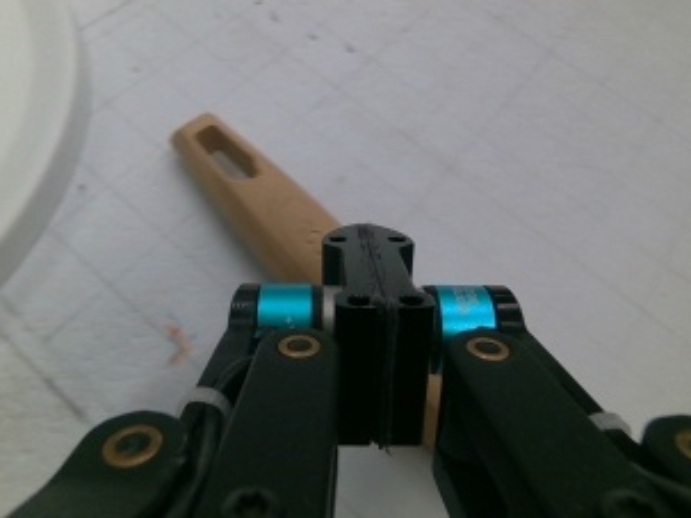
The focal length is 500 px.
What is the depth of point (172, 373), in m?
0.123
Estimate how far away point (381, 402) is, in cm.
7.7
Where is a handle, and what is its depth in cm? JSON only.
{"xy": [247, 181], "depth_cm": 13.7}
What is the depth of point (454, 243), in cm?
15.2
